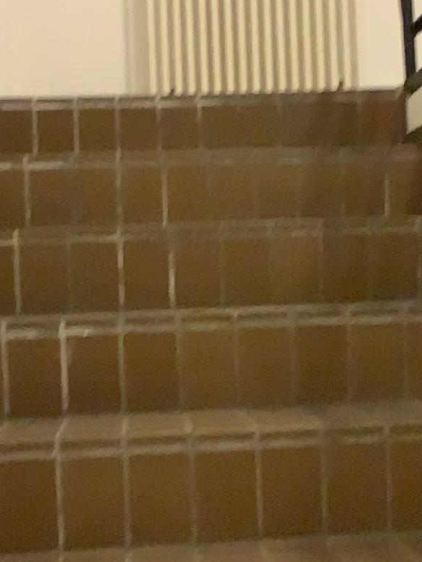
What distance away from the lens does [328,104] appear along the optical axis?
3118mm

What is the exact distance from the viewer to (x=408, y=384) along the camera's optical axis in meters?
2.11

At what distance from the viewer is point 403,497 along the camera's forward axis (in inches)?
73.1

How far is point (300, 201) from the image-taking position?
2.66m

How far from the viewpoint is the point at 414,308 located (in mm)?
2212

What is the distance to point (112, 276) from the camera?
235cm

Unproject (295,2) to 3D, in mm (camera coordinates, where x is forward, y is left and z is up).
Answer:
(4070, -303, 996)

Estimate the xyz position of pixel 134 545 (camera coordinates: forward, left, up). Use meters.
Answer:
(1.79, 0.12, -0.41)

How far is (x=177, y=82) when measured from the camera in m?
4.10

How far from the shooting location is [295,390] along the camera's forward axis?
2.09 meters

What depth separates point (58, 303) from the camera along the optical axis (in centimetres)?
226

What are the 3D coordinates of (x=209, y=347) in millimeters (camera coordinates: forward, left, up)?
(2137, 2, -122)
